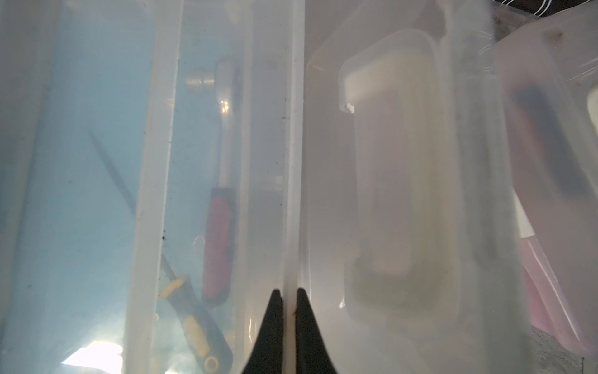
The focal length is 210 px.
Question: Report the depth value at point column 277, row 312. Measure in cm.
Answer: Estimated at 7.8 centimetres.

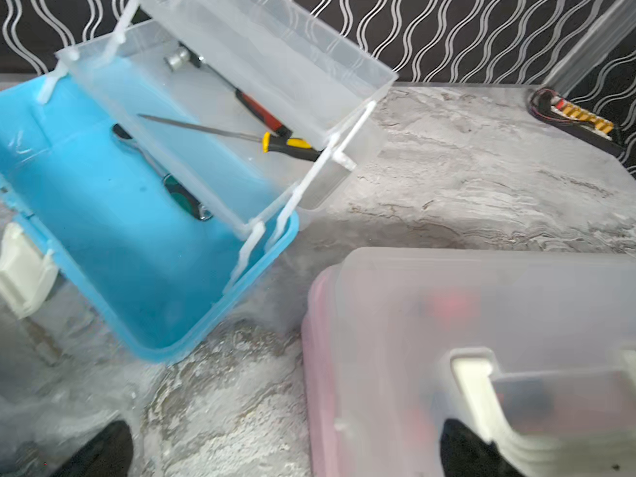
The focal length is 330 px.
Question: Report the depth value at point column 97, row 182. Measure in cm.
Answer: Estimated at 30.8 centimetres.

